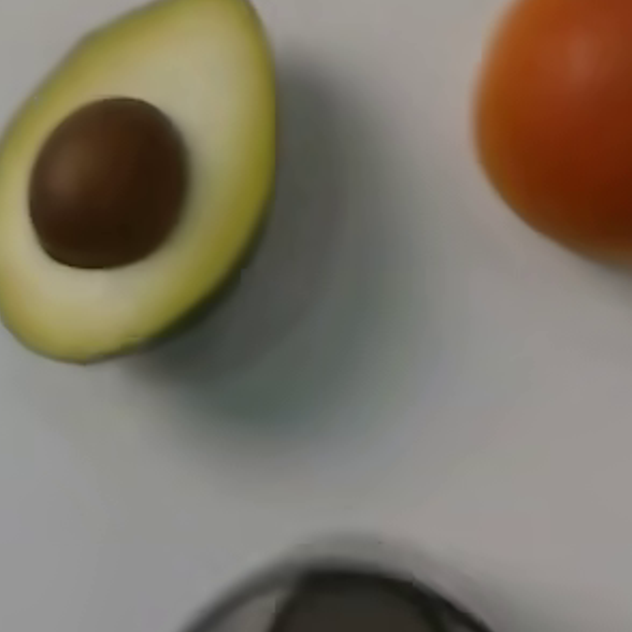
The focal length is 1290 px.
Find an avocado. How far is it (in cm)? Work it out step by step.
Location: (125, 194)
Opposite edges: (0, 314), (269, 45)
Size in the image = √((269 - 0)² + (314 - 45)²) = 380 px
Actual size ≈ 8.3 cm
Depth = focal length × actual size / size in the image = 1290 × 8.3 / 380 = 28.2 cm
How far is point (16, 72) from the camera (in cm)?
32.3
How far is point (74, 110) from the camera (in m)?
0.285
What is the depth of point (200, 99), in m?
0.280
